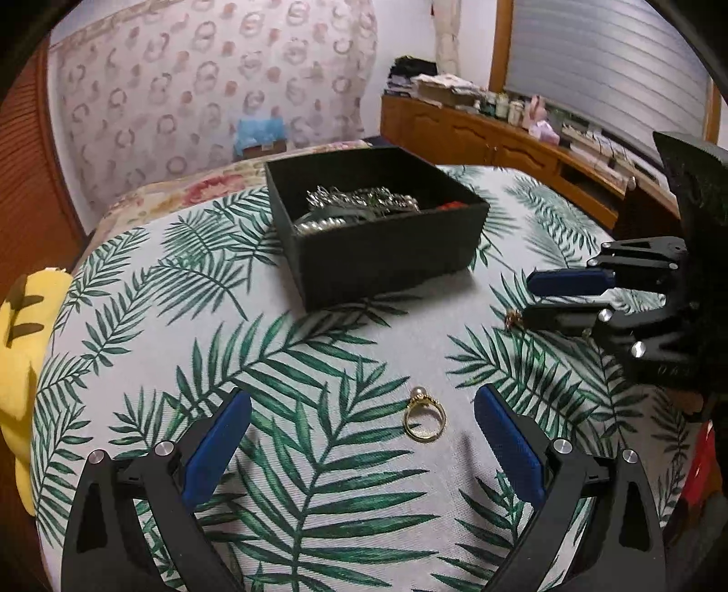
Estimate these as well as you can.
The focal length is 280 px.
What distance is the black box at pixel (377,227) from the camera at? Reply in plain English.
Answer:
I'd say 14.0 cm.
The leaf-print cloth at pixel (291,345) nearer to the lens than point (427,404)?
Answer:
no
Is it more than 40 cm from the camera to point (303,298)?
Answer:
no
